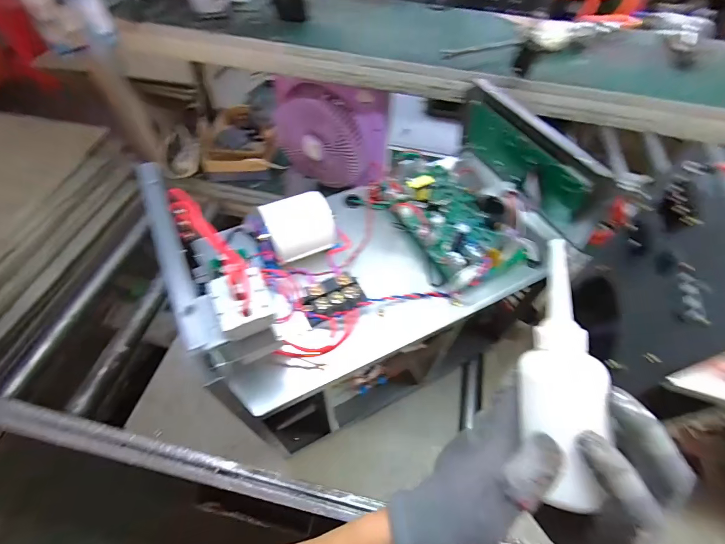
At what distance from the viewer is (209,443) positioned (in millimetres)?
645

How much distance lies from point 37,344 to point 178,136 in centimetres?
62.3

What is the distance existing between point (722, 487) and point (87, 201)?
1.395 metres

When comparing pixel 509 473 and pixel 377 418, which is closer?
pixel 509 473

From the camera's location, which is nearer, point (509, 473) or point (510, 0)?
point (509, 473)

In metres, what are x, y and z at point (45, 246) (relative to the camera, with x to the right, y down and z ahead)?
(-0.690, -0.056, 0.759)

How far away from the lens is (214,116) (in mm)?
1135

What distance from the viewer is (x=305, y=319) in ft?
1.329

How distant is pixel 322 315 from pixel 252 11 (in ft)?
2.197

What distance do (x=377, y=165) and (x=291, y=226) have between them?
53.3 centimetres

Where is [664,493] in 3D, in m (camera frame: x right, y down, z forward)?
(0.177, 0.130, 0.205)

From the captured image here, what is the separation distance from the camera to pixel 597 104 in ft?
2.000

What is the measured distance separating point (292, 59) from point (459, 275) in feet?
1.892

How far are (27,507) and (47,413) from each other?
34.32 inches

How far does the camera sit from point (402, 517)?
8.48 inches

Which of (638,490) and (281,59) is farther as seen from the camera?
(281,59)

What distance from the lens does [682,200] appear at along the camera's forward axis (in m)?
0.406

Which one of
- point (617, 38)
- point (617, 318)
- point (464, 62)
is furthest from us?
point (617, 38)

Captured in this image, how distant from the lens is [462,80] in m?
0.623

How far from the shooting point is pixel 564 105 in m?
0.627

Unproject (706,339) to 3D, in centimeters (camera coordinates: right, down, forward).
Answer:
(35.3, 6.9, 35.9)

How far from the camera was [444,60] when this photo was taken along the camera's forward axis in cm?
62.8

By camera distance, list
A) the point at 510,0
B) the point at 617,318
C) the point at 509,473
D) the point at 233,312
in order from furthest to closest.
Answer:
the point at 510,0 > the point at 617,318 > the point at 233,312 > the point at 509,473
